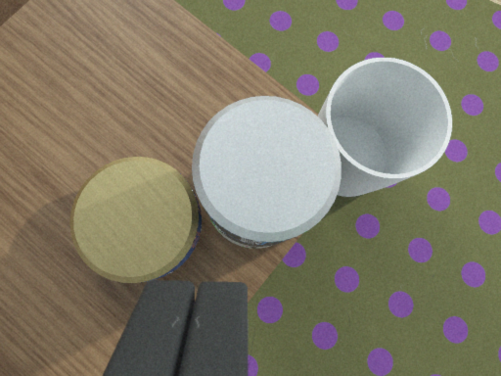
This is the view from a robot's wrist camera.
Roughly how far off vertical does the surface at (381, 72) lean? 1°.
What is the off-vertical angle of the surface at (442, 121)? 1°.
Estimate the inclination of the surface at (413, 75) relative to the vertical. 1°.
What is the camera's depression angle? 79°.
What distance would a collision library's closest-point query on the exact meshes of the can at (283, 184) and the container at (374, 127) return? 0.8 cm.
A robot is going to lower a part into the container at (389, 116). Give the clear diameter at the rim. 6.9 cm.
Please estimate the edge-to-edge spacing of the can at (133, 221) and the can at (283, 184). 0.5 cm.
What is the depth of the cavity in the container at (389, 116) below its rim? 8.1 cm.
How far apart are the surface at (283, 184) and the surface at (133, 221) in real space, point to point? 11.7 cm.
